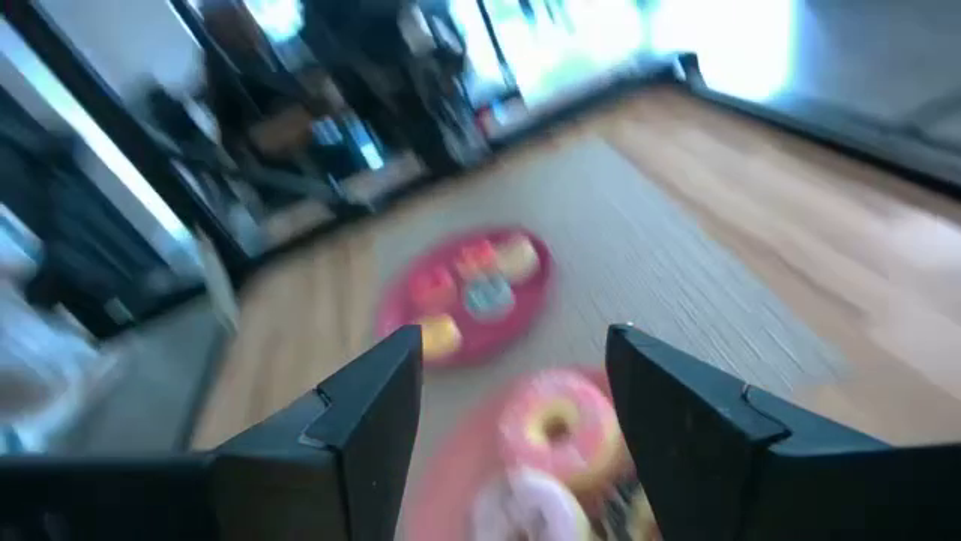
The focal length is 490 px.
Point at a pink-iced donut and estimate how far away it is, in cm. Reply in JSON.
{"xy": [559, 418], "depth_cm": 33.1}
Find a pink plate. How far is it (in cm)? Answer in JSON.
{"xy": [485, 337], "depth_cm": 45.7}
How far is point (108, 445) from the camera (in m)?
0.569
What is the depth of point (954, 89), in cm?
175.5
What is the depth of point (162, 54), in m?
2.711
